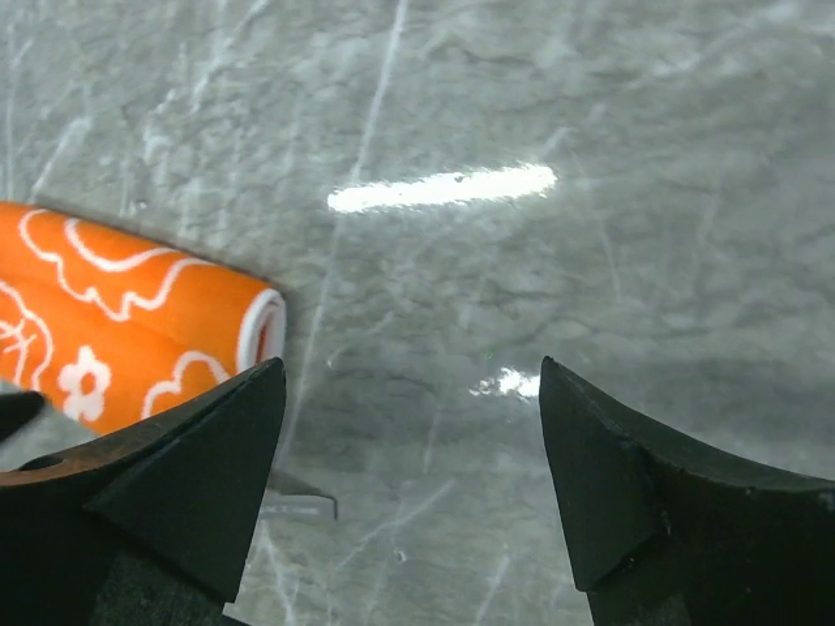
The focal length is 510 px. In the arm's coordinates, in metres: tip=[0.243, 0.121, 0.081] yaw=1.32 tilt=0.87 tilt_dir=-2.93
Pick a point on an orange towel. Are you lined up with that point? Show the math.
Orange towel: pixel (120, 325)
Spot straight below the gripper: (498, 335)
Error right in the image: about -0.225 m
Error up in the image: about -0.008 m
Image right, in the arm's axes = (cos(yaw), sin(yaw)) = (cos(1.32), sin(1.32)) = (0.248, 0.969)
Image up, in the arm's axes = (-sin(yaw), cos(yaw)) = (-0.969, 0.248)
Move = error right * image right + error up * image up = -0.225 * (0.248, 0.969) + (-0.008) * (-0.969, 0.248) = (-0.048, -0.220) m
Goal = tip + move = (0.243, 0.121) + (-0.048, -0.220) = (0.195, -0.099) m
Length of the move = sqrt((-0.048)^2 + (-0.220)^2) = 0.225 m
Lined up (within 0.02 m)? 0.225 >= 0.02, so no
